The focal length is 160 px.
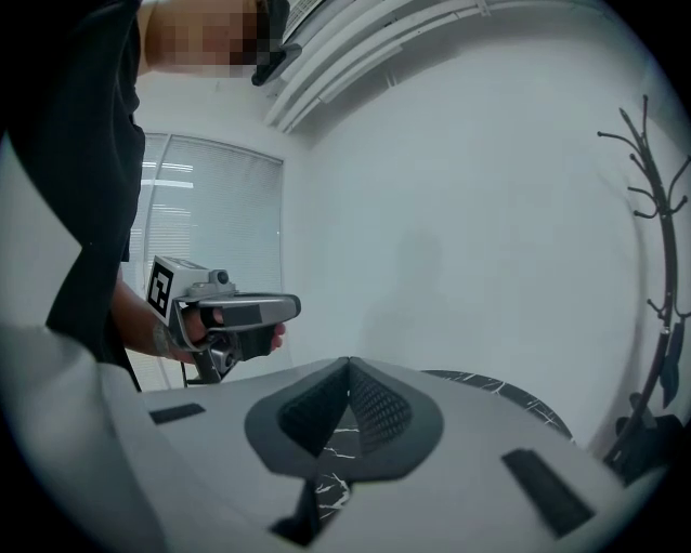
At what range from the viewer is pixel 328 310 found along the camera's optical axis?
4.154ft

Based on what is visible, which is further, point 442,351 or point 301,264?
point 301,264

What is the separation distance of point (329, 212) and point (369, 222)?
417 mm

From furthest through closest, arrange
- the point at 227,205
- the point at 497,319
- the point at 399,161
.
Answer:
the point at 227,205
the point at 399,161
the point at 497,319

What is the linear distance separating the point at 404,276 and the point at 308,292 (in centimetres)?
87.9

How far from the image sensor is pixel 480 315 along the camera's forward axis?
24.68 inches

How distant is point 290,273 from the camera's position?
4.734ft

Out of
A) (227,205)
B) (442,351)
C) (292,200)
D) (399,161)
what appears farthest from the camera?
(292,200)

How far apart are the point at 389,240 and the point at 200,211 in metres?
1.377

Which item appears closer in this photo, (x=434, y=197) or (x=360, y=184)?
(x=434, y=197)

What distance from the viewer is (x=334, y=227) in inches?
49.16

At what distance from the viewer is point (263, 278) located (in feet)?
4.253

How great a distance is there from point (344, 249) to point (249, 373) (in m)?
1.298

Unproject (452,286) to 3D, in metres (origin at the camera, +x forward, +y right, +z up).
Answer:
(0.721, 0.526, -0.048)

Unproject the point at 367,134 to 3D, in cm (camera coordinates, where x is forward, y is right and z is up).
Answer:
(102.7, 16.9, 110.2)

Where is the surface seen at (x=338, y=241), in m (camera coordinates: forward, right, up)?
(1.219, -0.053, 0.263)

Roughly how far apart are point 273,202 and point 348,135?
0.888 m

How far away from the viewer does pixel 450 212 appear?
71.3 cm

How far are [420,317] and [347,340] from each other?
1.833 feet

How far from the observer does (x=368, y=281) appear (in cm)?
104.3

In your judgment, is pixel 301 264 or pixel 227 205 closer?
pixel 227 205

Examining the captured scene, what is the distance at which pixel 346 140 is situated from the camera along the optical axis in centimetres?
117.3

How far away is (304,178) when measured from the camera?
151.1 cm
